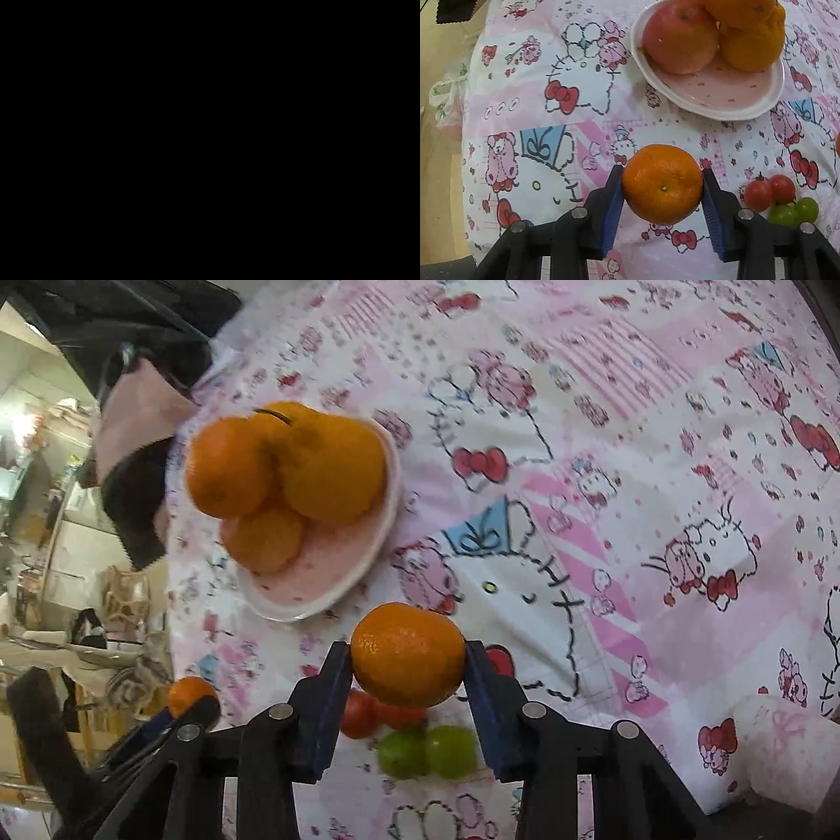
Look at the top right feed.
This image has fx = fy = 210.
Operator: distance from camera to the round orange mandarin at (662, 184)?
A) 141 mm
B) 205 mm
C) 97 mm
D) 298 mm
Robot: C
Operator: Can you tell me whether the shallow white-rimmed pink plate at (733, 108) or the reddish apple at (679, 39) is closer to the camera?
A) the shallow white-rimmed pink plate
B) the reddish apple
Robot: B
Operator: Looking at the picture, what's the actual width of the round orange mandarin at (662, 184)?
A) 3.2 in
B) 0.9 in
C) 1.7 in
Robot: C
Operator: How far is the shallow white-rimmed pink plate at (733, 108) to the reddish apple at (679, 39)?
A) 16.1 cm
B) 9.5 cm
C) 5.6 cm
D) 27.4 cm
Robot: B
